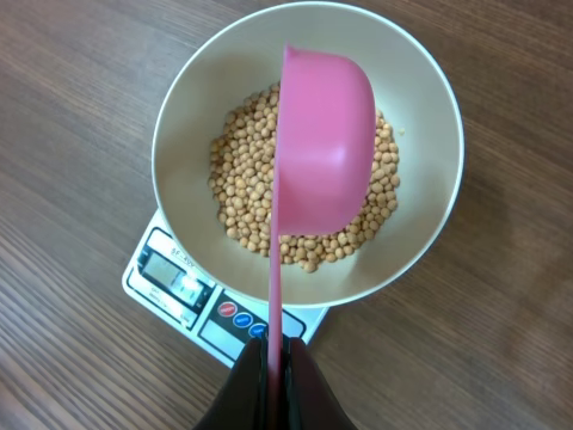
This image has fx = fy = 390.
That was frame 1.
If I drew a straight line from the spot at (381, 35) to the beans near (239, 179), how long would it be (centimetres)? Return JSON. {"answer_cm": 12.1}
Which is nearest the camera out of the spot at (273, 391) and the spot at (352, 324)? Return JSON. {"answer": "spot at (273, 391)"}
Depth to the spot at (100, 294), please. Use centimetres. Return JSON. {"answer_cm": 32.7}
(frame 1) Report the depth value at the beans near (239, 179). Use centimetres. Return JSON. {"answer_cm": 25.7}
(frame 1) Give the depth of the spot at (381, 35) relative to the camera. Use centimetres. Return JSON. {"answer_cm": 21.2}
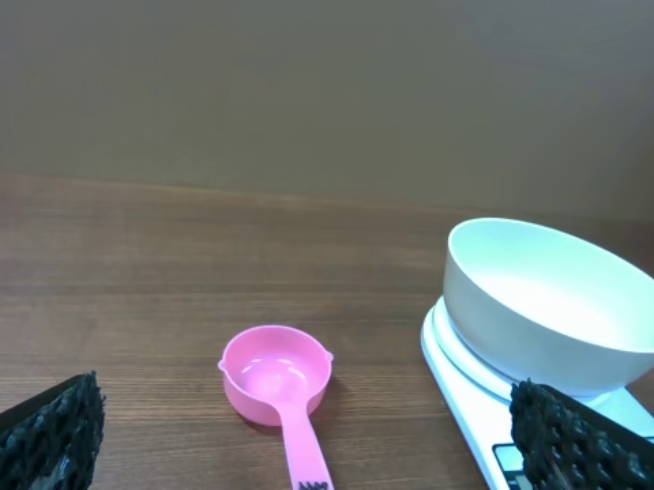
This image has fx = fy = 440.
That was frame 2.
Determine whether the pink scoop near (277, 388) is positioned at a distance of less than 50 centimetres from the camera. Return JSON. {"answer": true}
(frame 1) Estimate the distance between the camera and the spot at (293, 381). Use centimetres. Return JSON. {"answer_cm": 7.0}
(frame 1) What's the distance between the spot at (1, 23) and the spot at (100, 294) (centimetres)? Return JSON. {"answer_cm": 29.3}
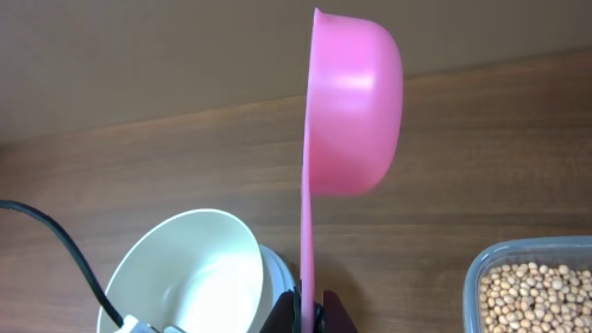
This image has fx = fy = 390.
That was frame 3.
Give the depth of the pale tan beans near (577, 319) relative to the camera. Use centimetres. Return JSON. {"answer_cm": 26.5}
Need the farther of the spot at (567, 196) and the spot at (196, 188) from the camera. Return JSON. {"answer": "spot at (196, 188)"}
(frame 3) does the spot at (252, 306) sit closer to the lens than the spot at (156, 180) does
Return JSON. {"answer": true}
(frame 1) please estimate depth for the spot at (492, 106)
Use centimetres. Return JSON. {"answer_cm": 29.2}
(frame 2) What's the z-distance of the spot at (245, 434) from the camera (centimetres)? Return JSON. {"answer_cm": 28.1}
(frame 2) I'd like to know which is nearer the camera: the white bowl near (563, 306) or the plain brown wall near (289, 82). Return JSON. {"answer": "white bowl"}
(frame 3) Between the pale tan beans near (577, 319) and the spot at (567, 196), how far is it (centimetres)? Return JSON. {"answer_cm": 14.6}
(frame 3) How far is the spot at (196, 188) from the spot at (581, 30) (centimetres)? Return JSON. {"answer_cm": 53.8}
